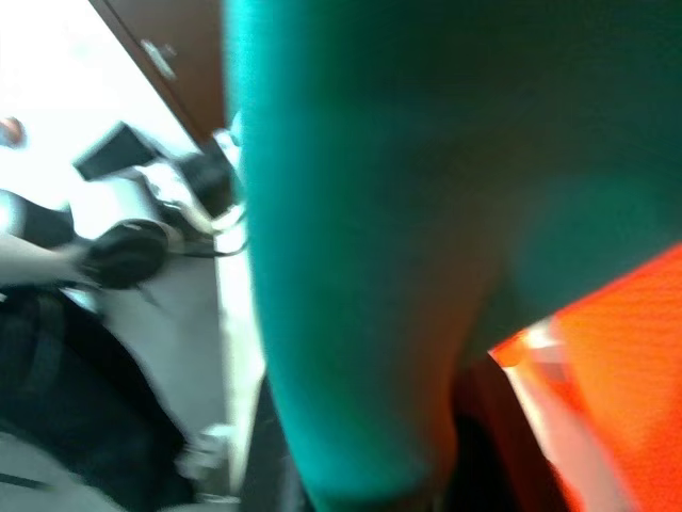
* **the spot at (108, 192) depth from viewpoint:** 0.315 metres
* **the spot at (26, 204) vs the spot at (356, 360) closest:** the spot at (356, 360)
* **the pack at (426, 192) distance to camera:** 0.052 metres
* **the pack at (426, 192) ↔ the spot at (670, 274) distance:** 0.100 metres
* **distance from camera to the spot at (631, 271):** 0.068 metres
* **the spot at (670, 274) farther than the spot at (480, 299) by:** 0.052 metres
